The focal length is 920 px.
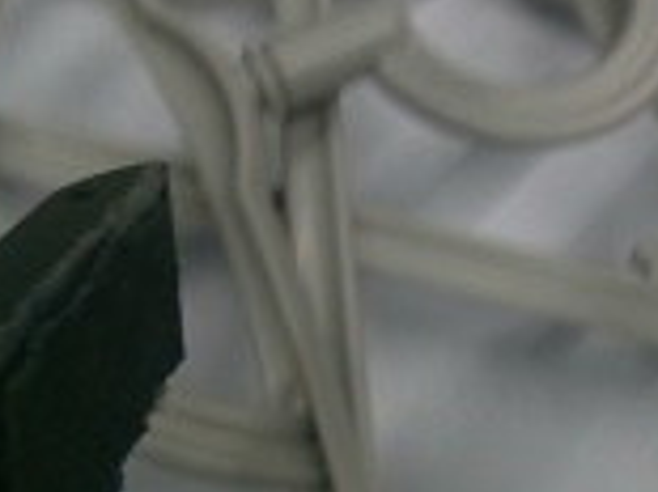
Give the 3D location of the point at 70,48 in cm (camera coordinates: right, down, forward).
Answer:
(-5.3, -4.1, 19.4)

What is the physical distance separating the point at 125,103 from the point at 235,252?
2.09 inches

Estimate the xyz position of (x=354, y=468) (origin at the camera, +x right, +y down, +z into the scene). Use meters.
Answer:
(0.004, 0.032, 0.138)

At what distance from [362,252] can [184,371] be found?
0.037 m

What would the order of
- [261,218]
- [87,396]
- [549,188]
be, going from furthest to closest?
[549,188]
[261,218]
[87,396]

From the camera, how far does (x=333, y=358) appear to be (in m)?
0.140

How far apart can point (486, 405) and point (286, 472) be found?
0.125 feet

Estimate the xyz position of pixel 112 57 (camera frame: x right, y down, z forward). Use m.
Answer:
(-0.044, -0.039, 0.193)

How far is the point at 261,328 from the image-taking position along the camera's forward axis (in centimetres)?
14.8

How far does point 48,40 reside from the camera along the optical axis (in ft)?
0.640

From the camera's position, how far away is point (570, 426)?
0.523ft

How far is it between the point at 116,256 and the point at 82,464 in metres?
0.018

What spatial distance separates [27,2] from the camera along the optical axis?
0.199m

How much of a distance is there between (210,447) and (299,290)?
0.028 m

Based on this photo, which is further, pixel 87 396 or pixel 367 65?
pixel 367 65

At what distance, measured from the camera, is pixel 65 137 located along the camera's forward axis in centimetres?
17.2

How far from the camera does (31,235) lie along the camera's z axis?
86mm

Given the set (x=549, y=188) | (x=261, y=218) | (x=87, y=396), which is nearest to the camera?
(x=87, y=396)

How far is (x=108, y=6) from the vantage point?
19.4 centimetres

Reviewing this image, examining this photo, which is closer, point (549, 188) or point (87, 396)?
point (87, 396)

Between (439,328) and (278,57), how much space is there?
57 millimetres

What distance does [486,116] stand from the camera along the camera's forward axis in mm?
147

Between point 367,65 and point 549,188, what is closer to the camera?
point 367,65
